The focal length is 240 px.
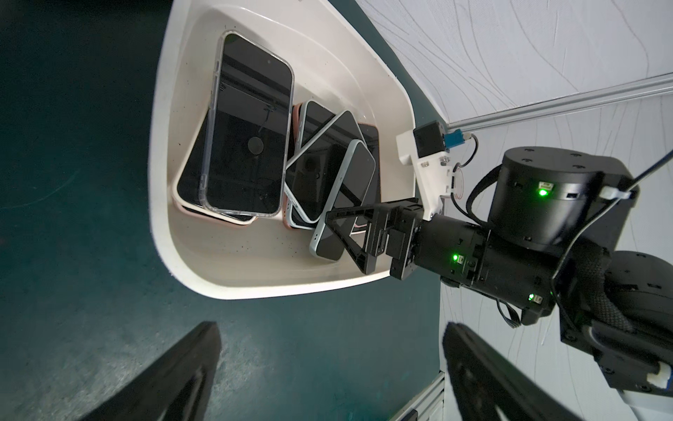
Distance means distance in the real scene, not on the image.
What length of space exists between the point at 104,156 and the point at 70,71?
58mm

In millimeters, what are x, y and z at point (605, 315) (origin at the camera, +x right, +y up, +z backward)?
(163, -63, -141)

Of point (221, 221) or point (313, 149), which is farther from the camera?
point (313, 149)

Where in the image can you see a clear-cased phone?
(247, 127)

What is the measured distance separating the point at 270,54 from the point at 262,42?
5.4 cm

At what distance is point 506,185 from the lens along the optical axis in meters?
0.168

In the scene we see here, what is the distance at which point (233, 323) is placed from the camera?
251 mm

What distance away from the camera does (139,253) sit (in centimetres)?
19.4

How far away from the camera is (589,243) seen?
14.4 cm

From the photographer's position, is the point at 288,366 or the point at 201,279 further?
the point at 288,366

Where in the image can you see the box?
(160, 146)

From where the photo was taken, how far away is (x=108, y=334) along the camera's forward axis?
18.0 cm

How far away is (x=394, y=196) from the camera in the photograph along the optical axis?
0.407 m

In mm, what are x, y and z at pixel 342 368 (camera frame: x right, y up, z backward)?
(16, -247, -376)

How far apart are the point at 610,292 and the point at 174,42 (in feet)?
0.998

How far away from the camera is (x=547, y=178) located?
148 millimetres

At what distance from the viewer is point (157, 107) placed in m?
0.140

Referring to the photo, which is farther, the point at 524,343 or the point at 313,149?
the point at 524,343

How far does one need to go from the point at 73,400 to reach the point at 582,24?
0.807m
